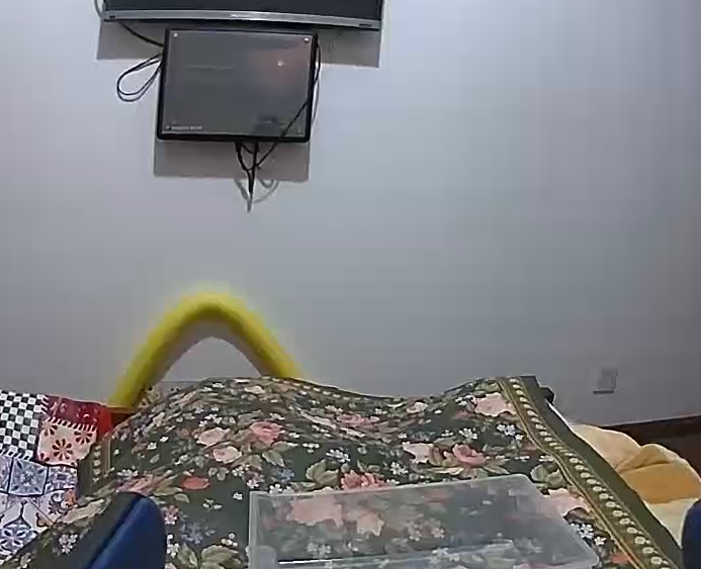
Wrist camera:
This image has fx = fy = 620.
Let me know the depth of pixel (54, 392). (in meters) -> 1.618 m.
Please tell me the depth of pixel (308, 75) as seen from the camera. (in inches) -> 59.7 in.
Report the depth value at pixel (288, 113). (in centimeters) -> 152.9 cm.
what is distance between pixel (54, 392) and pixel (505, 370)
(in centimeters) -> 136.2 cm.
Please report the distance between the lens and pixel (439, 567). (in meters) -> 0.518 m.
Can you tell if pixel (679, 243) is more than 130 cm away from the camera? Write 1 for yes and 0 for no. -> 1
